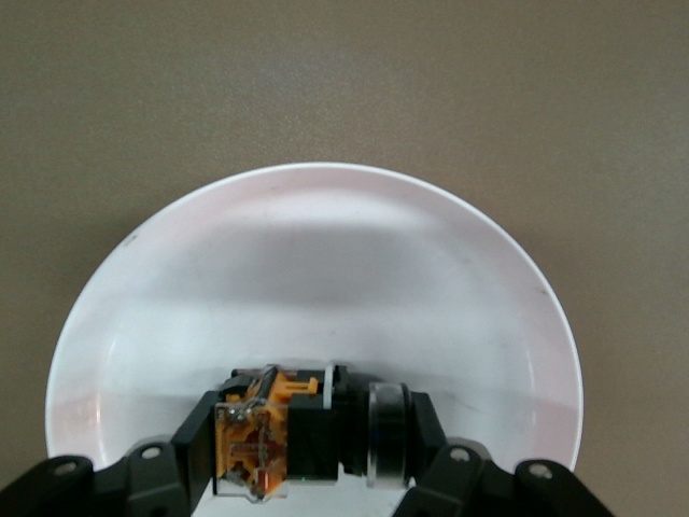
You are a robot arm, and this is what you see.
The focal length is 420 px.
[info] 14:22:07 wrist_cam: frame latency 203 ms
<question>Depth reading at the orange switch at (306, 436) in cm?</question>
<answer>13.4</answer>
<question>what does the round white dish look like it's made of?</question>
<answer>plastic</answer>
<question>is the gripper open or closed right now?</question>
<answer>closed</answer>
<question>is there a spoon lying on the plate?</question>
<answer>no, there isn't</answer>
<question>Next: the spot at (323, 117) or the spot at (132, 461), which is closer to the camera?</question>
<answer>spot at (132, 461)</answer>
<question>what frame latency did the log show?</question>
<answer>203 ms</answer>
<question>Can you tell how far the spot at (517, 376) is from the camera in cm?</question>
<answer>16.0</answer>
